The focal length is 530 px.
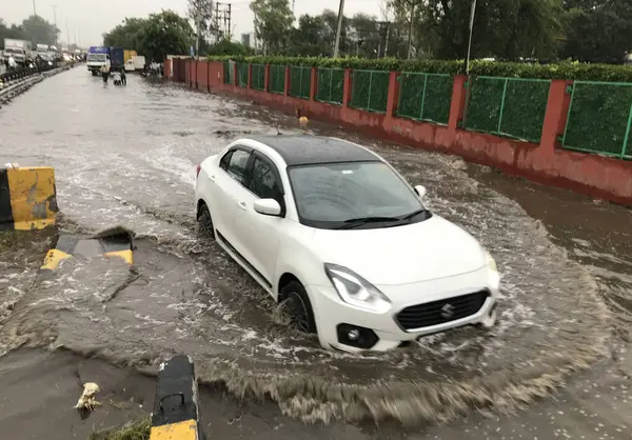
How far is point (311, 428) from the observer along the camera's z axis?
352cm

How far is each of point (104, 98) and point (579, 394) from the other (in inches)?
1265

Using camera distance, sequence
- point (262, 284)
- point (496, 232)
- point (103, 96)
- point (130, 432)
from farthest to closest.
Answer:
point (103, 96) > point (496, 232) > point (262, 284) > point (130, 432)

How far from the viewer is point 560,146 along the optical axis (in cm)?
1126

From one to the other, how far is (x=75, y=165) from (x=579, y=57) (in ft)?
220

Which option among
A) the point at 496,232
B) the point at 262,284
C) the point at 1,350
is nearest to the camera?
the point at 1,350

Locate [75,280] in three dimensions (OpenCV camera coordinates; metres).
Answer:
(-2.55, 0.64, 5.64)

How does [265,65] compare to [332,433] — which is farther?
[265,65]

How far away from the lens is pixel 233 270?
622cm

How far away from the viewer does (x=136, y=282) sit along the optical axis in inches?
229

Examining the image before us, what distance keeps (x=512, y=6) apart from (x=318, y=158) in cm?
3112

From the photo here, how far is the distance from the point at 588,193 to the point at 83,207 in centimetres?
931

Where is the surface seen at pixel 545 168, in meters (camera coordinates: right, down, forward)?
(4.96, -1.11, 11.50)

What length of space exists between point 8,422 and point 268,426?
5.54 feet

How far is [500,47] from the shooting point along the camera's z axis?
1314 inches

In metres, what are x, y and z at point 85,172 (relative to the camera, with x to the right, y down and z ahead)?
(-5.01, -1.04, 11.58)

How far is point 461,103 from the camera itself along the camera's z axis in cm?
1472

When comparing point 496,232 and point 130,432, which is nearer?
point 130,432

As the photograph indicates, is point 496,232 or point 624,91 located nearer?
point 496,232

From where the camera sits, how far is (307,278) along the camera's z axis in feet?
13.8

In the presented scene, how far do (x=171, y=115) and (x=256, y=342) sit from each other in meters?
21.4

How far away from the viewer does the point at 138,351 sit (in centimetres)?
437

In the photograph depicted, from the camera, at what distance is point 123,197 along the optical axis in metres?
9.57
